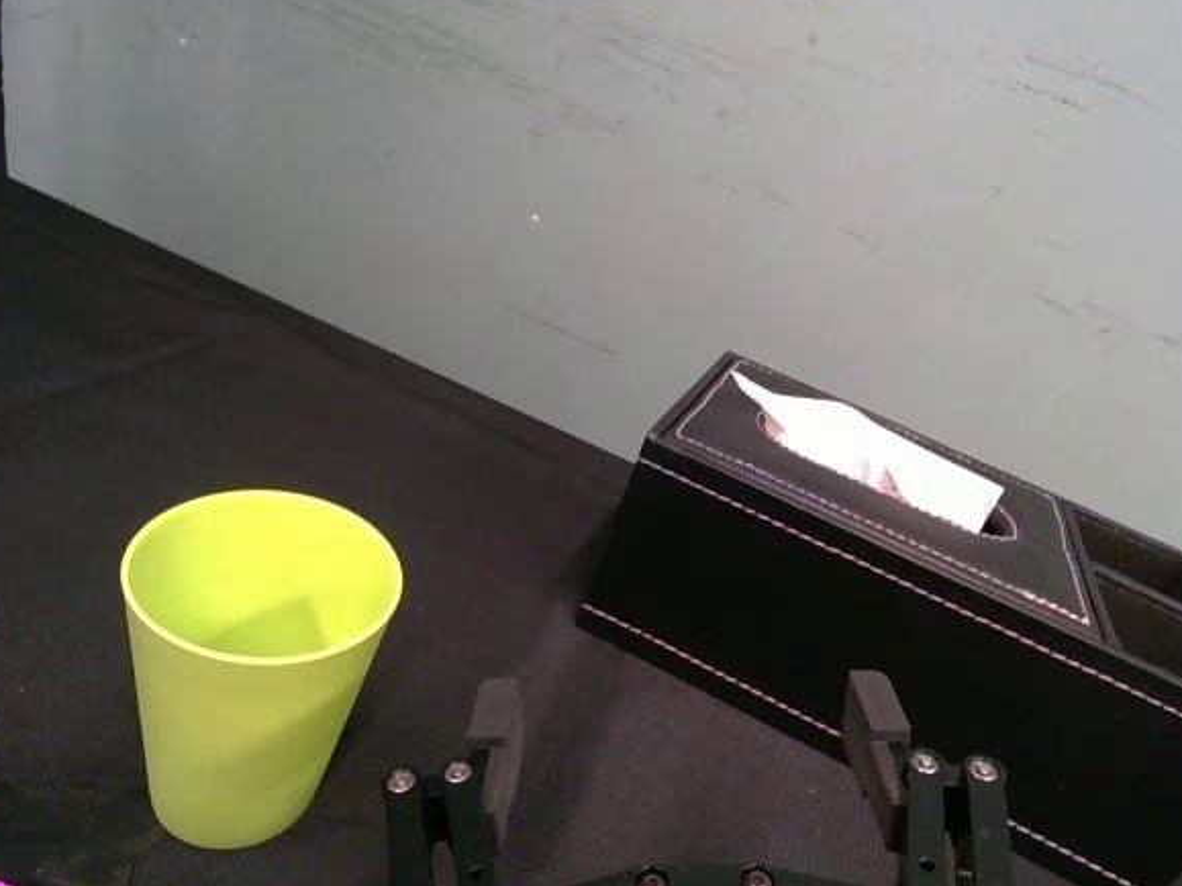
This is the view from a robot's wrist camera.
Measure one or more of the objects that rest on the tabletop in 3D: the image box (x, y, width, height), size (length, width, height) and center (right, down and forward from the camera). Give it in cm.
yellow-green plastic cup: [120, 490, 282, 359], [6.0, 5.9, 8.5], [-9.0, 6.6, 21.9] cm

